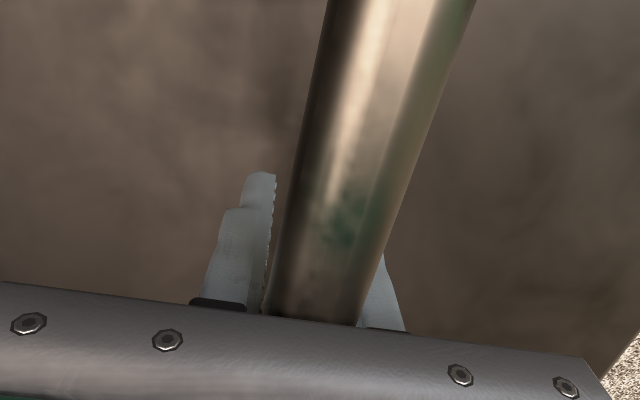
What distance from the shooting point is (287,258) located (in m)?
0.08

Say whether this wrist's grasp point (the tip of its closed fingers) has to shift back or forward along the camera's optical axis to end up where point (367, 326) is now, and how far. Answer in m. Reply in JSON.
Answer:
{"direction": "back", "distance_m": 0.067}

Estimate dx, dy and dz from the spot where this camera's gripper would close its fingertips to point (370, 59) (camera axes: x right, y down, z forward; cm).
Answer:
(1.5, -1.9, -10.8)

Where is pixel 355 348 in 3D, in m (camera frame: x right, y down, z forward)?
(0.006, 0.026, 0.075)

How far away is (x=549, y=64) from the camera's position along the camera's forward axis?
7.35 inches

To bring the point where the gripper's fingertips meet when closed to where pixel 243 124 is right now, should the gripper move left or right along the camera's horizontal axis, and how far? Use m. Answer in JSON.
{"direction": "left", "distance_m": 0.027}

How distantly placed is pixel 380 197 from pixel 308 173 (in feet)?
0.04

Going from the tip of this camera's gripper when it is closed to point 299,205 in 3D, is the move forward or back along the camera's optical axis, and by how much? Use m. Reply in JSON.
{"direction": "back", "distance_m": 0.094}

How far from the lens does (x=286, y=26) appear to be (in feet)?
0.57

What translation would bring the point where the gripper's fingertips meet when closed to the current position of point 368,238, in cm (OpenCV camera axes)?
(1.7, 0.6, -9.3)

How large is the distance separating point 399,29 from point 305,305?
50 mm

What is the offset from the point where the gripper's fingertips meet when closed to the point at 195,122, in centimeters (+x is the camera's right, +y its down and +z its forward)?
(-4.8, -3.6, 2.8)

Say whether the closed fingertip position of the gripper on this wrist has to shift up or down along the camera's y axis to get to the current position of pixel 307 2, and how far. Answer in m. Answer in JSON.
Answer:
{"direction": "up", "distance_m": 0.080}

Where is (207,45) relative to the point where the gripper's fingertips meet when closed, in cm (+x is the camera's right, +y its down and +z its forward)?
(-3.9, -6.5, 1.2)

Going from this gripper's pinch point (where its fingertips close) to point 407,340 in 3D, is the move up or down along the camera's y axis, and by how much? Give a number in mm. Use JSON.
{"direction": "down", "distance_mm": 26}

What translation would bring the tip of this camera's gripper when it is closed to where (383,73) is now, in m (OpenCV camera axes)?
(0.017, -0.017, -0.108)

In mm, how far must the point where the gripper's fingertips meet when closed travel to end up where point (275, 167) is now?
46

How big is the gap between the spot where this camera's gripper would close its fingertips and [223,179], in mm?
59

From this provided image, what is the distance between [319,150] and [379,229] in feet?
0.06

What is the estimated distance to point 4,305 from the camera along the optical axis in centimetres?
6.7
